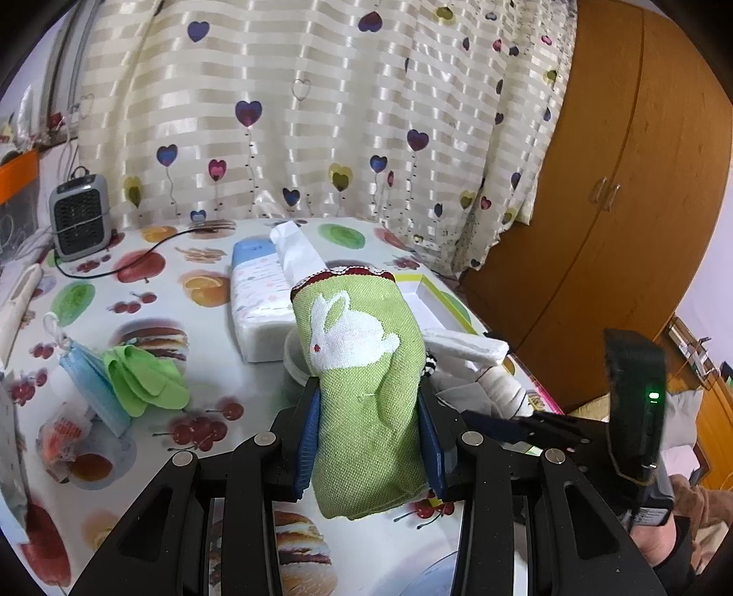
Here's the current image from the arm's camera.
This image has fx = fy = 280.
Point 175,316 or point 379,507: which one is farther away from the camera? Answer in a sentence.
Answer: Depth comparison of point 175,316 and point 379,507: the farther is point 175,316.
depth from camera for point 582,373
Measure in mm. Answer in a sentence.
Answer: Measured from the camera, point 582,373 is 756 mm away.
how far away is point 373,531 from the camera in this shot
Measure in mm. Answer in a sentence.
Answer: The camera sees point 373,531 at a depth of 164 mm.
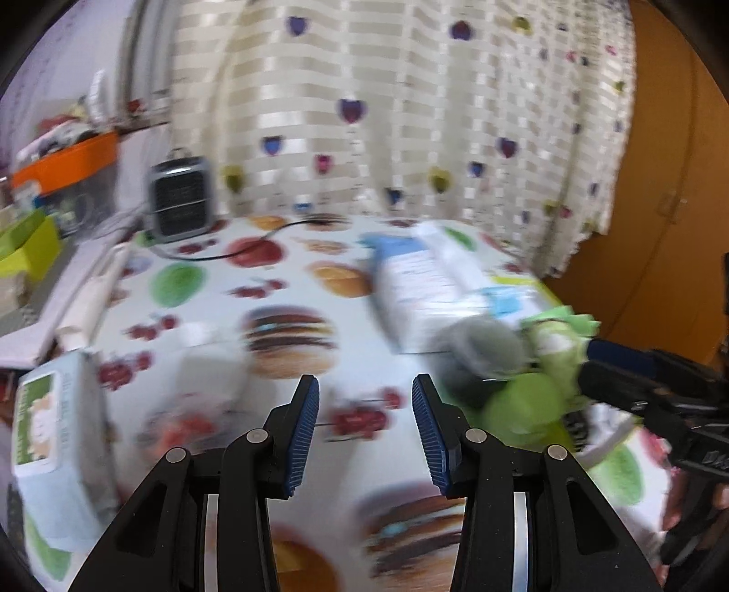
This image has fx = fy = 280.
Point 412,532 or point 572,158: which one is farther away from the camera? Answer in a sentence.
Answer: Depth comparison of point 412,532 and point 572,158: the farther is point 572,158.
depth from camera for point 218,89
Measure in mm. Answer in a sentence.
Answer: Measured from the camera, point 218,89 is 354 mm away.
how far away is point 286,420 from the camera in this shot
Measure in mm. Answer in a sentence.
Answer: The camera sees point 286,420 at a depth of 86 mm.
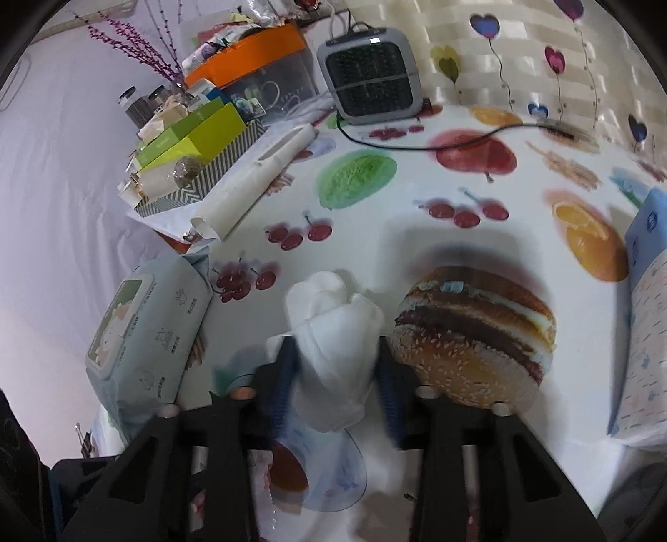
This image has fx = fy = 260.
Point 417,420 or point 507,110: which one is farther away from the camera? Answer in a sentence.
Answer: Depth comparison of point 417,420 and point 507,110: the farther is point 507,110.
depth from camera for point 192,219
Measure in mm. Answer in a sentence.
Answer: Measured from the camera, point 192,219 is 240 mm away.
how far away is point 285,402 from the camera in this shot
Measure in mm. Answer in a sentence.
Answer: The camera sees point 285,402 at a depth of 83 mm.
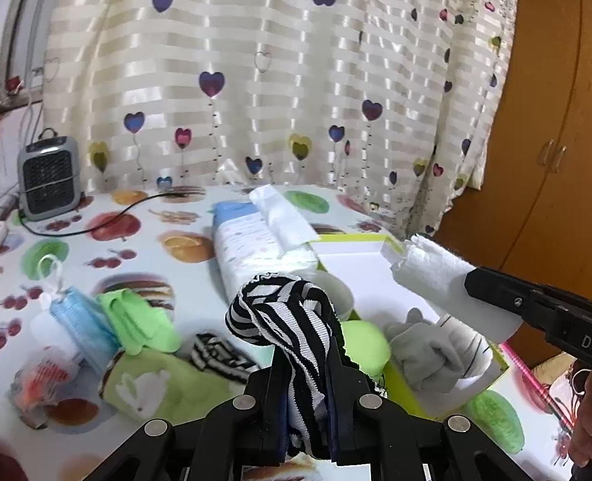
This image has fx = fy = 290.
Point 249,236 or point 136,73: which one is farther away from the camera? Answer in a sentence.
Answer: Depth comparison of point 249,236 and point 136,73: the farther is point 136,73.
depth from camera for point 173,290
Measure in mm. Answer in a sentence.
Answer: Measured from the camera, point 173,290 is 295 mm away.
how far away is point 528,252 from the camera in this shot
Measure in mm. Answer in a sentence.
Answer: The camera sees point 528,252 at a depth of 753 mm.
